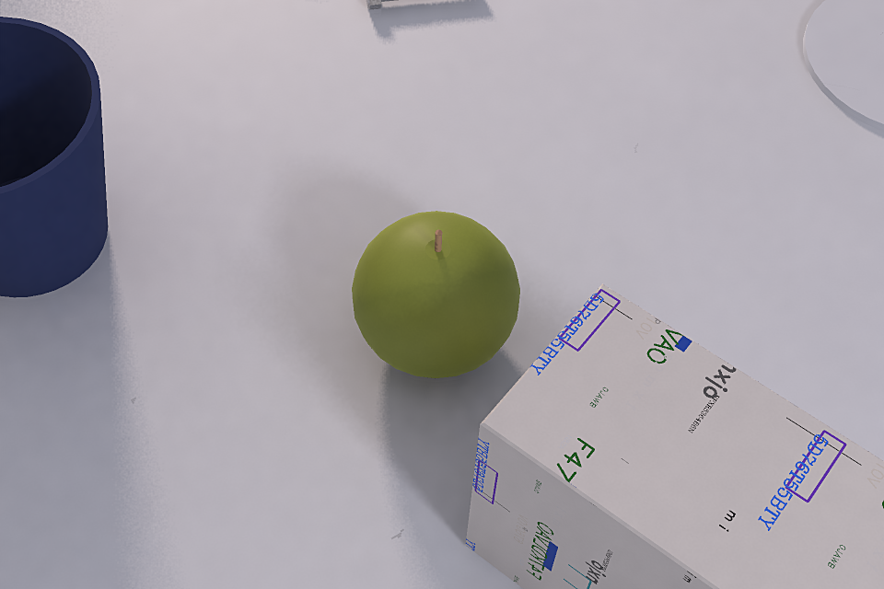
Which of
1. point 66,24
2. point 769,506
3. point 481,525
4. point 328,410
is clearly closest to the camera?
point 769,506

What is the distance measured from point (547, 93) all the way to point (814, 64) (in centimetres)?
12.8

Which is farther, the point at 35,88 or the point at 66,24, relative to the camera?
the point at 66,24

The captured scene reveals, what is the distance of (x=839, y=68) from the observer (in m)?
0.552

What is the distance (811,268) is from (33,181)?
0.311 metres

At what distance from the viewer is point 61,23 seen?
0.560 m

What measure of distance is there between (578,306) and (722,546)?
0.171 m

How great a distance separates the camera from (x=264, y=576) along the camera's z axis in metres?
0.411

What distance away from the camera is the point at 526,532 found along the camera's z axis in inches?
14.72

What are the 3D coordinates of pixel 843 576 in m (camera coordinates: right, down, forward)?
(0.109, 0.077, 0.318)

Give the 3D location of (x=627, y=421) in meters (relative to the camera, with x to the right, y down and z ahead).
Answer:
(0.054, 0.037, 0.342)

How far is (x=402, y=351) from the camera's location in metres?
0.423

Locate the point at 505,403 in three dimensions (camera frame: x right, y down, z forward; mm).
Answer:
(19, 32, 344)

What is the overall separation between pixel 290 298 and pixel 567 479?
0.182 m

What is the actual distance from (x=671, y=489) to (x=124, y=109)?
0.321 meters

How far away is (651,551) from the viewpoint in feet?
1.065

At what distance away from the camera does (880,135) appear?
535 millimetres

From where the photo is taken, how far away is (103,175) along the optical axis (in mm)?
460

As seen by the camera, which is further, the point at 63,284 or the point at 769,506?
the point at 63,284

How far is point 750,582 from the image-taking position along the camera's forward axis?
0.316m

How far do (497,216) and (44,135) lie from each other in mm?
192

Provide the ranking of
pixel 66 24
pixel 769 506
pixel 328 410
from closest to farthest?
pixel 769 506 → pixel 328 410 → pixel 66 24

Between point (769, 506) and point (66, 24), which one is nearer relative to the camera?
point (769, 506)
